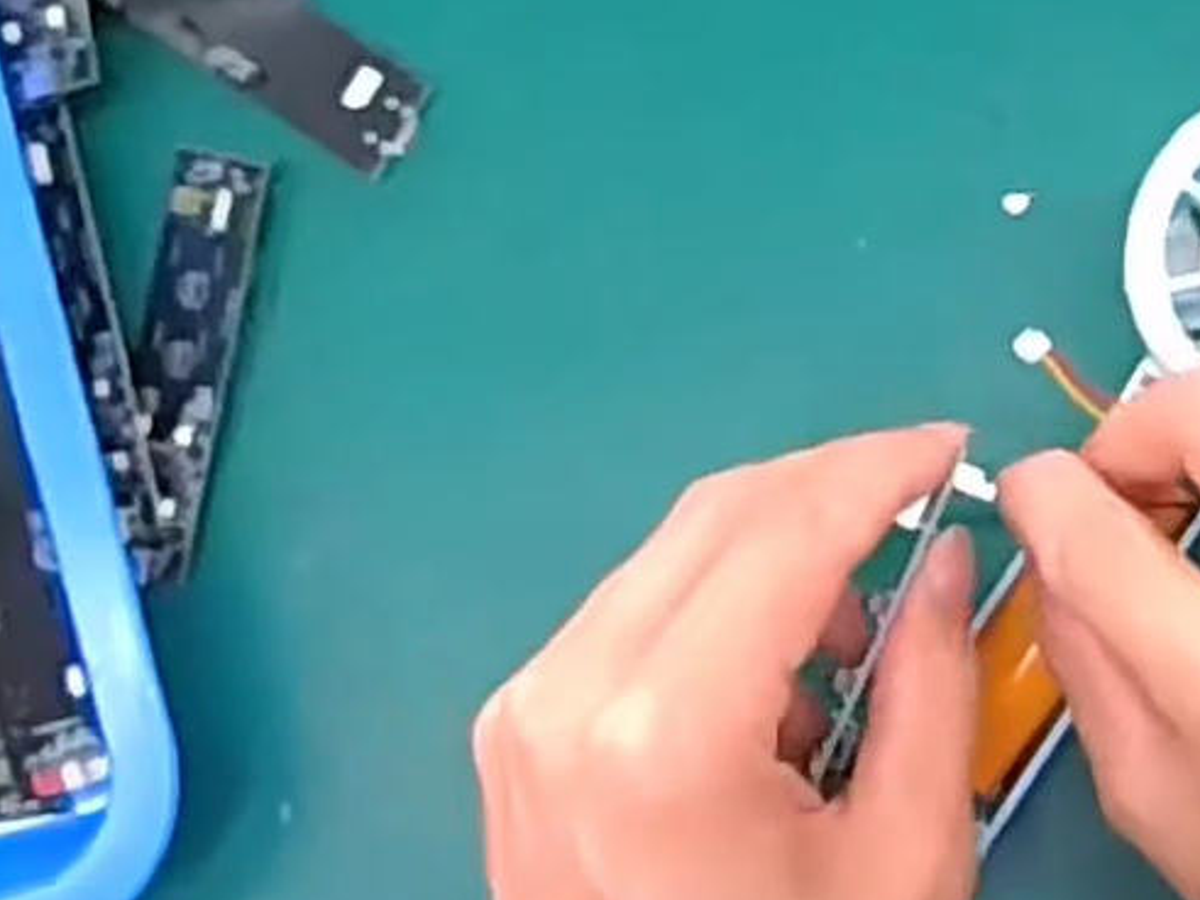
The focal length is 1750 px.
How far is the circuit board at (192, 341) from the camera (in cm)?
37.3
